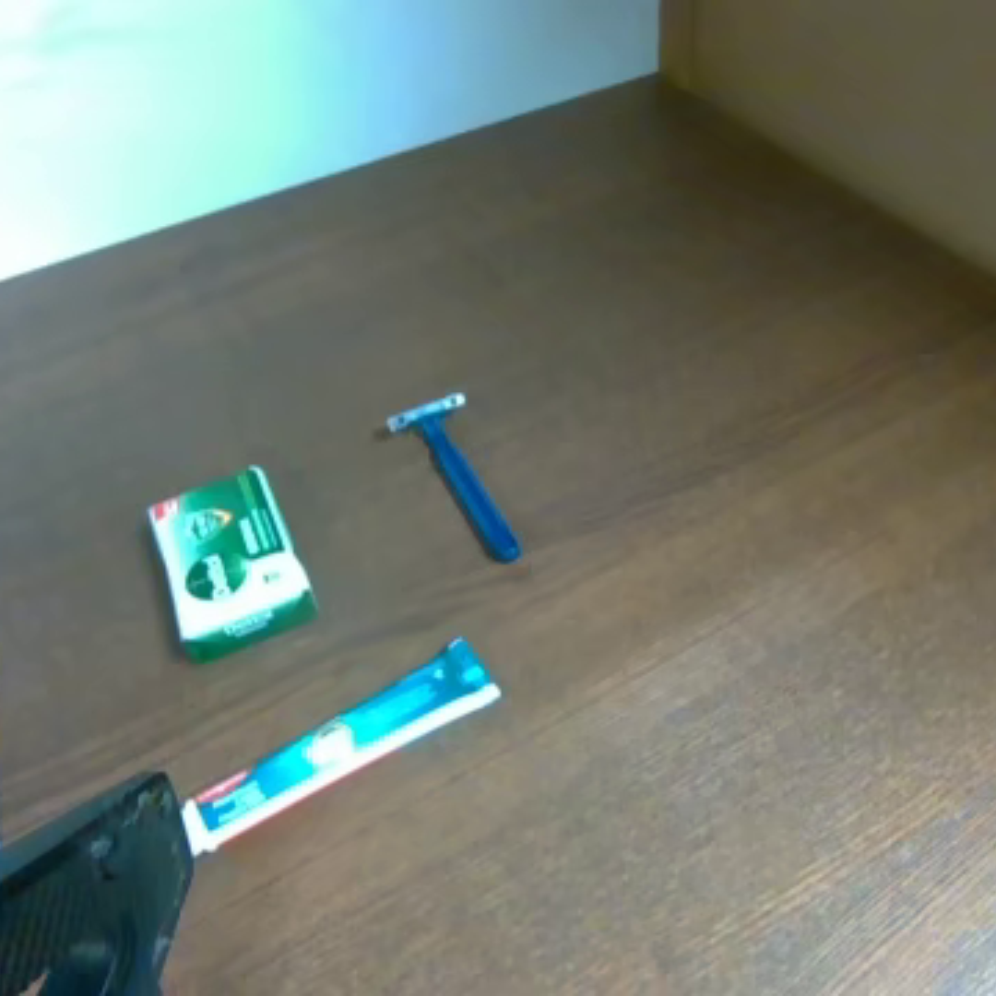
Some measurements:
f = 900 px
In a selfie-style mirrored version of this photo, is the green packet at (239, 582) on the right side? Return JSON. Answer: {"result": "yes"}
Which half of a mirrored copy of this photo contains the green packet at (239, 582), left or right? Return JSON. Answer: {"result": "right"}
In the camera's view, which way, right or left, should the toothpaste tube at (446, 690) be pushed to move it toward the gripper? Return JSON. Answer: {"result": "right"}
